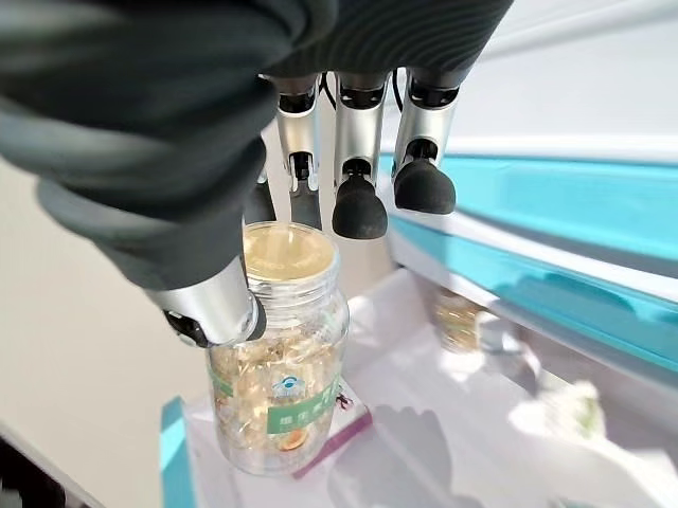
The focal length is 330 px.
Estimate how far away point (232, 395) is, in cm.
11.1
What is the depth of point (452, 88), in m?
0.09
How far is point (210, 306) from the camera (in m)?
0.06
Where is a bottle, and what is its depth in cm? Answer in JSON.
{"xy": [273, 381], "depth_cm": 10.6}
